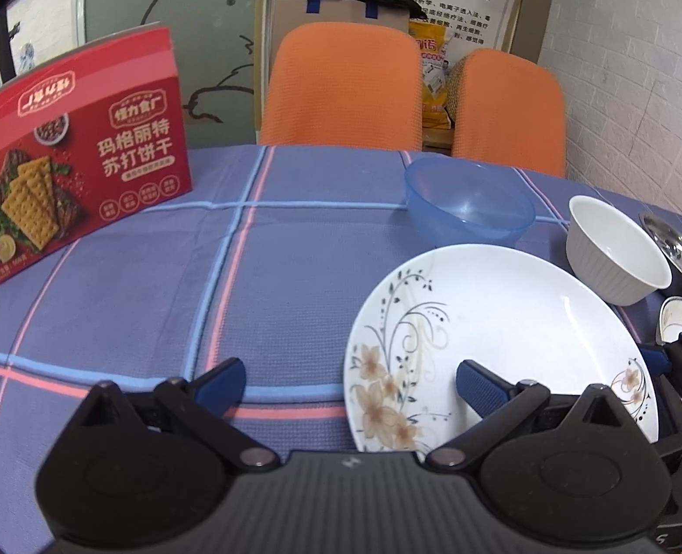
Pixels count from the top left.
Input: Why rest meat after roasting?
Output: Resting helps the meat keep its juices when it is cut.
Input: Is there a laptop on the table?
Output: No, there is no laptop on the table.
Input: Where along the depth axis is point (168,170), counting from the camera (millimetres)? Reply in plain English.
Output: Estimated at 238 millimetres.
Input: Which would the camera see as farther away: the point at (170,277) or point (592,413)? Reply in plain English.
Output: The point at (170,277) is the farther one.
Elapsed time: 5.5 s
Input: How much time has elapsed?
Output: 5.5 seconds have elapsed.
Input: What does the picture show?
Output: A gripper is over a table with a blue checked cloth, holding a floral white plate, bowls and a red cracker box, with orange chairs behind.
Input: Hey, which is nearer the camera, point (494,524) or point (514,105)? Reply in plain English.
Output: It looks like point (494,524) is nearer.
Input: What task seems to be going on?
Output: The gripper seems to be grasping or placing the white floral plate on the table.
